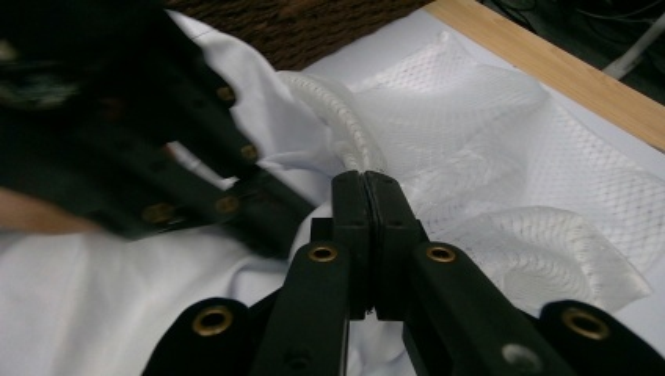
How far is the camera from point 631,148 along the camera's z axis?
28.6cm

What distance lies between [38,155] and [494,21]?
428 mm

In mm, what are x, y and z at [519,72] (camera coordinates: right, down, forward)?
(177, -108, 318)

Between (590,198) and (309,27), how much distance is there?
0.871 ft

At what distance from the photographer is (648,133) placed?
0.317 metres

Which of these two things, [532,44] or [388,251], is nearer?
[388,251]

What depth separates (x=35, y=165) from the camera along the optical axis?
3.44 inches

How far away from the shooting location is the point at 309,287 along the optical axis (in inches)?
2.40

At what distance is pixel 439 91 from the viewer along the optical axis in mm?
310

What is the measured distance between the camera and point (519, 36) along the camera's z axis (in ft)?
1.211

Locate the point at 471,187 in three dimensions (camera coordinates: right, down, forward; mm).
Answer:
(102, 0, 248)

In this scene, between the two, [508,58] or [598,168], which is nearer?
[598,168]

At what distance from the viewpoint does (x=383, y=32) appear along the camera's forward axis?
1.160 ft

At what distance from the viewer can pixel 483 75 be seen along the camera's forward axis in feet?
1.048

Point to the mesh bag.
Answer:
(337,118)

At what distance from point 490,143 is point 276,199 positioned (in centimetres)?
22.0

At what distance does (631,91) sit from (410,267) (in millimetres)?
414

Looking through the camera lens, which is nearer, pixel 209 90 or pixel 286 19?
pixel 209 90
